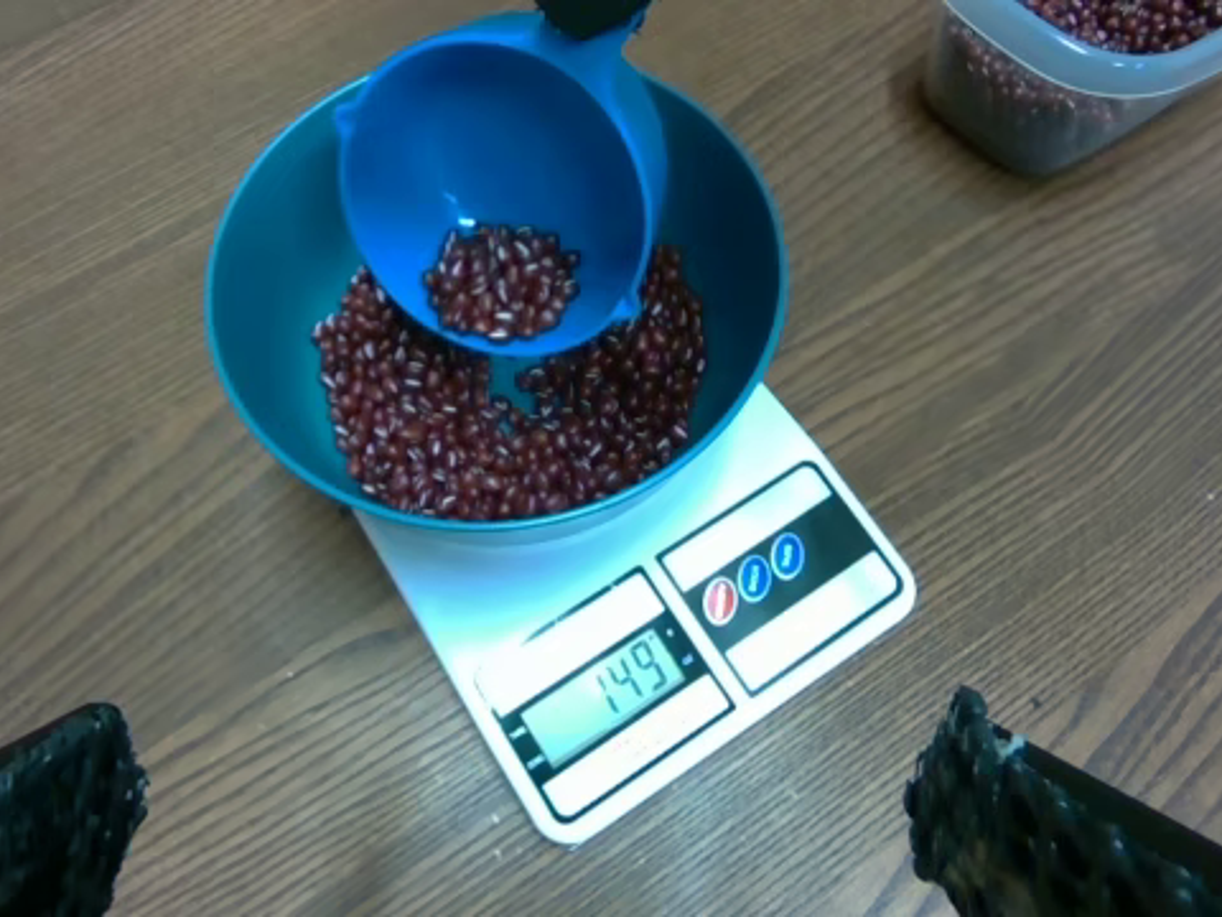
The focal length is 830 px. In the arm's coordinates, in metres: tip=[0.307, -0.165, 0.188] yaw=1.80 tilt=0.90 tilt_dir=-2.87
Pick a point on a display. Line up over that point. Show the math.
Display: at (632, 676)
Where the gripper would land: (561, 816)
Gap right in the picture ~ 0.023 m
Gap up in the picture ~ 0.043 m
Picture right, in the arm's axes = (cos(yaw), sin(yaw)) = (cos(1.80), sin(1.80)) = (-0.227, 0.974)
Picture up, in the arm's axes = (-sin(yaw), cos(yaw)) = (-0.974, -0.227)
Move = gap right * picture right + gap up * picture up = 0.023 * (-0.227, 0.974) + 0.043 * (-0.974, -0.227) = (-0.047, 0.013) m
Goal = tip + move = (0.307, -0.165) + (-0.047, 0.013) = (0.260, -0.152) m
Distance to move = sqrt((-0.047)**2 + 0.013**2) = 0.049 m
Already lined up (within 0.02 m)? 0.049 >= 0.02, so no
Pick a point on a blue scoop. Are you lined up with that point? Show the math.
Blue scoop: at (502, 131)
Where the gripper would land: (561, 816)
Gap right in the picture ~ -0.013 m
Gap up in the picture ~ 0.151 m
Picture right, in the arm's axes = (cos(yaw), sin(yaw)) = (cos(1.80), sin(1.80)) = (-0.227, 0.974)
Picture up, in the arm's axes = (-sin(yaw), cos(yaw)) = (-0.974, -0.227)
Move = gap right * picture right + gap up * picture up = -0.013 * (-0.227, 0.974) + 0.151 * (-0.974, -0.227) = (-0.144, -0.047) m
Goal = tip + move = (0.307, -0.165) + (-0.144, -0.047) = (0.163, -0.212) m
Distance to move = sqrt((-0.144)**2 + (-0.047)**2) = 0.151 m
Lined up (within 0.02 m)? 0.151 >= 0.02, so no
